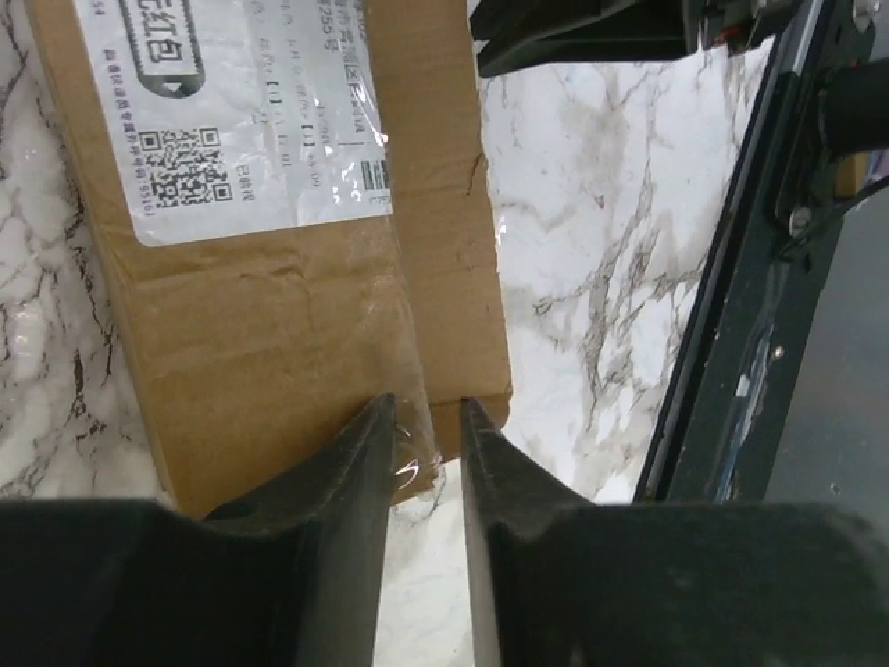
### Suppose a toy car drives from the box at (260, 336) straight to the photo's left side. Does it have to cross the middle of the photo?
no

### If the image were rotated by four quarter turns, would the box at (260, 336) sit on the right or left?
left

